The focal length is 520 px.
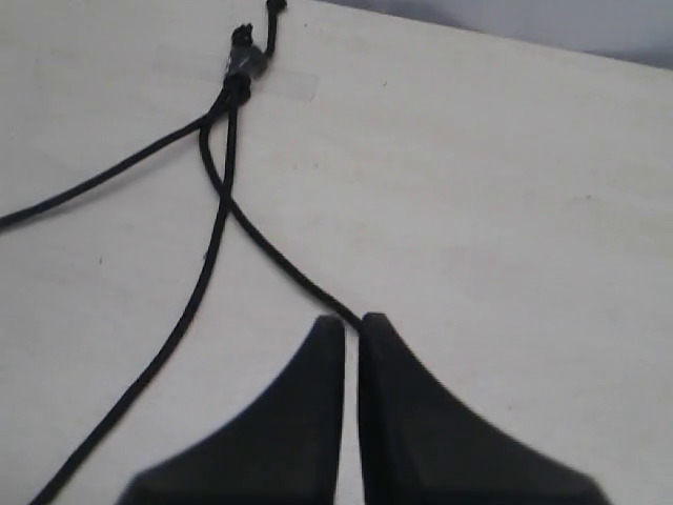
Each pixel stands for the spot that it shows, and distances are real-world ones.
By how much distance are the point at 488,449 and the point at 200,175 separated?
34.5cm

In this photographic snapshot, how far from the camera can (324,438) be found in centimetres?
6.7

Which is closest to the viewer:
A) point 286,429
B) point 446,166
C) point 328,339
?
point 286,429

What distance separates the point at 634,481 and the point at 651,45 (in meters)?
0.370

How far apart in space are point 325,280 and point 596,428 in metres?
0.179

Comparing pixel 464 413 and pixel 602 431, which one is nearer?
pixel 464 413

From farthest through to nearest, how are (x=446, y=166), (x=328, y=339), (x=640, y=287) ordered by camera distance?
(x=446, y=166) > (x=640, y=287) > (x=328, y=339)

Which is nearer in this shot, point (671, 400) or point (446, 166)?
point (671, 400)

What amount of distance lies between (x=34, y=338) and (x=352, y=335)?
0.189m

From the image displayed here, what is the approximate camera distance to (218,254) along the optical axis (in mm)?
345

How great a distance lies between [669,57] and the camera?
46.8 cm

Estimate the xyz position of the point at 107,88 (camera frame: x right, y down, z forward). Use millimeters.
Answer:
(-185, -117, 425)

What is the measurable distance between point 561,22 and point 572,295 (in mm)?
264

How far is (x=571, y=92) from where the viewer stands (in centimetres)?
45.1

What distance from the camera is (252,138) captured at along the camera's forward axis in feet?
1.323

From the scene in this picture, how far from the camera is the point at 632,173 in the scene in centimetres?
40.3

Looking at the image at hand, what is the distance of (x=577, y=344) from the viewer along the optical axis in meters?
0.323

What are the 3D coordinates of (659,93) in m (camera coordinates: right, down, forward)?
(0.283, -0.121, 0.456)

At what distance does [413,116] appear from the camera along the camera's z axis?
0.426 metres

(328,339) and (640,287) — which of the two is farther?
(640,287)

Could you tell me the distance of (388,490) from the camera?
0.062 meters

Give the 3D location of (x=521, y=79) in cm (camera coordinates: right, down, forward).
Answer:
(16.3, -13.4, 45.7)

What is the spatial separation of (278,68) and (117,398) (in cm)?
29.0
